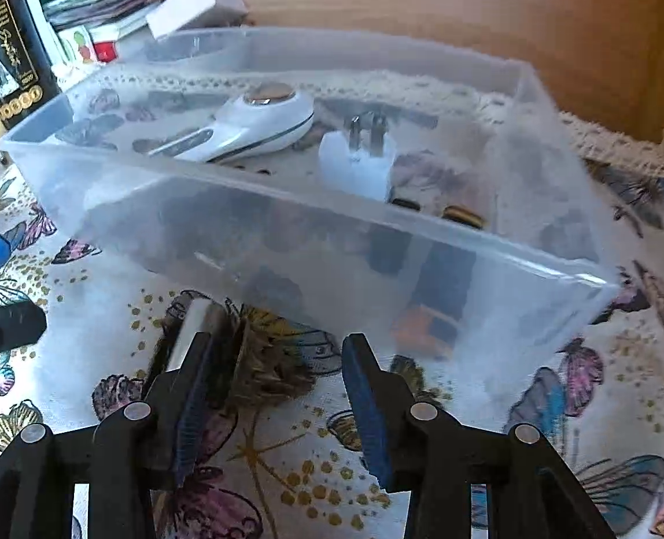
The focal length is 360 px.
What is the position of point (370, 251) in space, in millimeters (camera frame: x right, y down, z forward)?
(10, -5, 92)

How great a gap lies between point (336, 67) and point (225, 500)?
282 millimetres

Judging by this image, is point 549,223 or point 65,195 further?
point 549,223

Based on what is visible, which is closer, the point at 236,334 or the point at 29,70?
the point at 236,334

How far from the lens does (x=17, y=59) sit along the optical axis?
6.86 inches

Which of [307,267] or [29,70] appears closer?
[307,267]

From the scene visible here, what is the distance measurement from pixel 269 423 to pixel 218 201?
3.07 inches

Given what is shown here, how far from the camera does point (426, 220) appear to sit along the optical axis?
0.079 m

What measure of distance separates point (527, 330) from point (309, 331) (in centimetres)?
8.2

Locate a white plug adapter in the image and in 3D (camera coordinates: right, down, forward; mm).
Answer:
(360, 161), at (14, -50, 161)

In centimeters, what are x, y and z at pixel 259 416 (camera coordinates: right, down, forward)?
(-2.4, 5.3, 11.8)

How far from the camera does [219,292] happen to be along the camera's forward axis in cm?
14.6

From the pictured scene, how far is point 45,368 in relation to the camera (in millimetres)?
119

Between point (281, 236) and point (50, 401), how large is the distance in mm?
125

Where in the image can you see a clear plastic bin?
(571, 274)

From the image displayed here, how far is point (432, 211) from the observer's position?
18.3cm

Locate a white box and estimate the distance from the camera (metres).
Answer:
[195, 5], 0.224 metres

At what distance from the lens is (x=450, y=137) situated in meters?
0.232

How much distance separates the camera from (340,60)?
0.239 metres

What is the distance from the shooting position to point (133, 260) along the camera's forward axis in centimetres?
15.6
